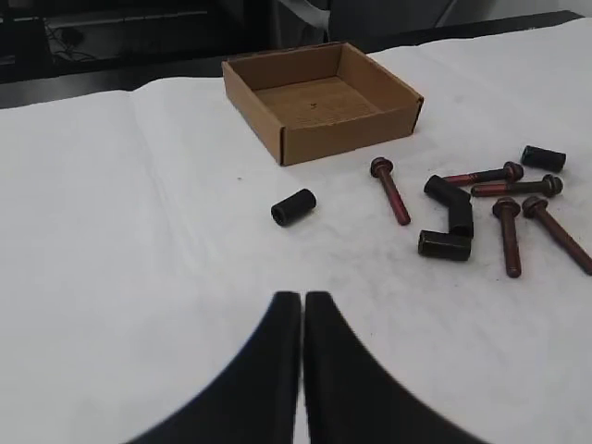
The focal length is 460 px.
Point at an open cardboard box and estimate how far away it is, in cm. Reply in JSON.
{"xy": [319, 97], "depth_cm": 52.0}
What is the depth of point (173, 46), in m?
2.217
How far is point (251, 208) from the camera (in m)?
0.368
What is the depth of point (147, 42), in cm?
227.5
